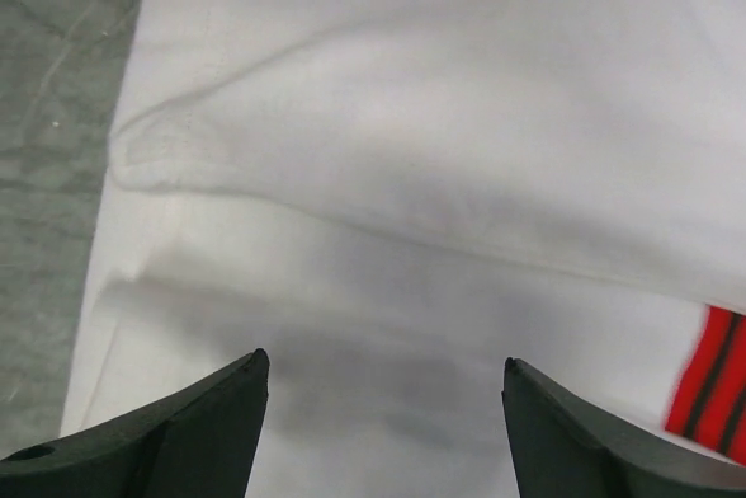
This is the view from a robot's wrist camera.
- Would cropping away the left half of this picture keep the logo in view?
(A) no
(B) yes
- B
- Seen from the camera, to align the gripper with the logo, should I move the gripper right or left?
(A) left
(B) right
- B
